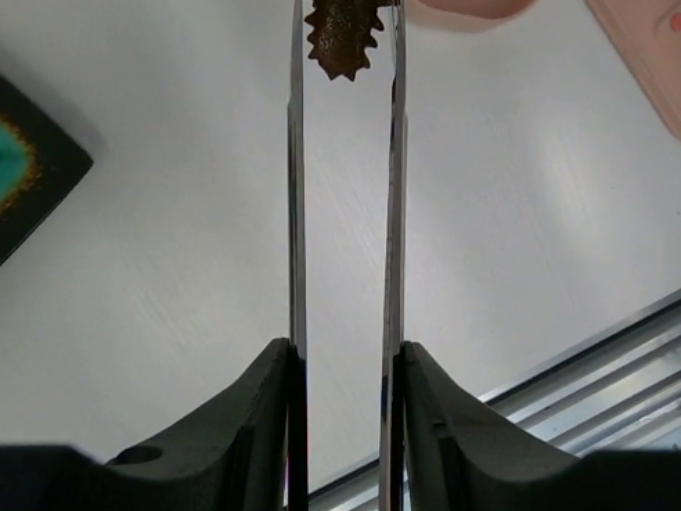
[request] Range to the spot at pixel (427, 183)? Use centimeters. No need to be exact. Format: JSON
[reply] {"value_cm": 38}
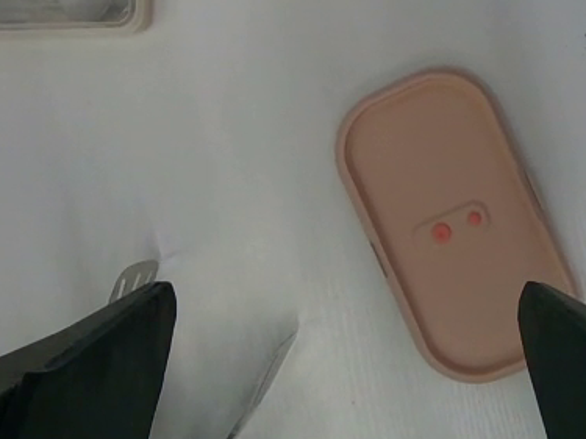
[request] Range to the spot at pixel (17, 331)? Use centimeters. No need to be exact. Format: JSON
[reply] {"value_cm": 45}
